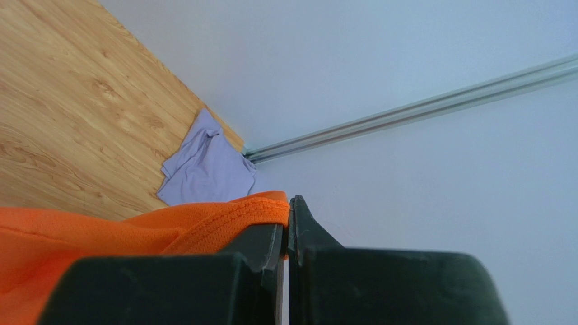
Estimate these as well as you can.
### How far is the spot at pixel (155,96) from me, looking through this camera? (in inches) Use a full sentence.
The estimated depth of the spot at pixel (155,96) from the camera is 25.5 in.

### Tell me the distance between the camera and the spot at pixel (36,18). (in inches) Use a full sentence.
In this image, the depth of the spot at pixel (36,18) is roughly 19.2 in.

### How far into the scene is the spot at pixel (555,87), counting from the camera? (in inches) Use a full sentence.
The estimated depth of the spot at pixel (555,87) from the camera is 20.5 in.

